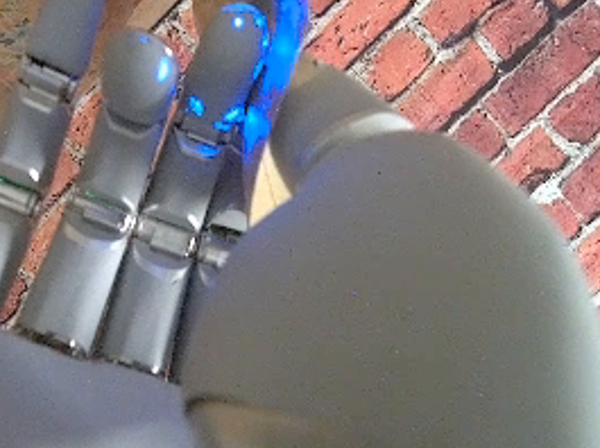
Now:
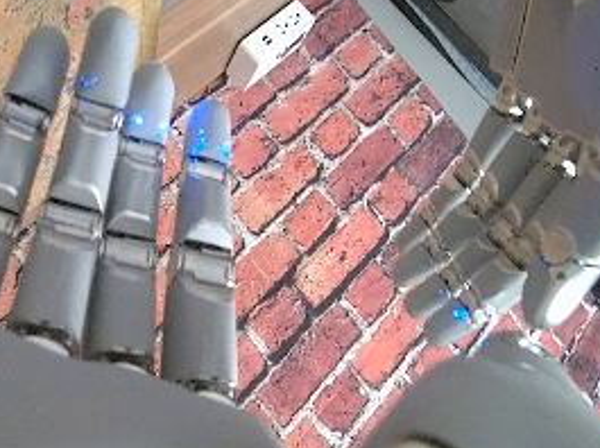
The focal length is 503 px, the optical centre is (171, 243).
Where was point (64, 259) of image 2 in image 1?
moved
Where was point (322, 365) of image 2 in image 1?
[564, 72]
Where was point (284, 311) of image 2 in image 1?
[521, 14]
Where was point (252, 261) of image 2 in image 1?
out of view
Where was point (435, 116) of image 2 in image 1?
out of view
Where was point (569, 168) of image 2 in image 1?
out of view
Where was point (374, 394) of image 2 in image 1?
out of view
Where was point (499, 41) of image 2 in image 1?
out of view
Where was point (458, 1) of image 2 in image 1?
out of view
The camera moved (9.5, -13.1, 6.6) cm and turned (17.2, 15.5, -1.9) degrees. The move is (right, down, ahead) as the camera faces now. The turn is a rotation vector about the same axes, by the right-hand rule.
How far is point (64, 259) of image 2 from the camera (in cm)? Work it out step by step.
In image 1: it moved, so can't triangulate
Depth ≈ 11.6 cm
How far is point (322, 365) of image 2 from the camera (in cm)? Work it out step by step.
In image 1: (564, 72)
Lens distortion: small, but non-square pixels can throw off triangulation
Depth ≈ 70.8 cm
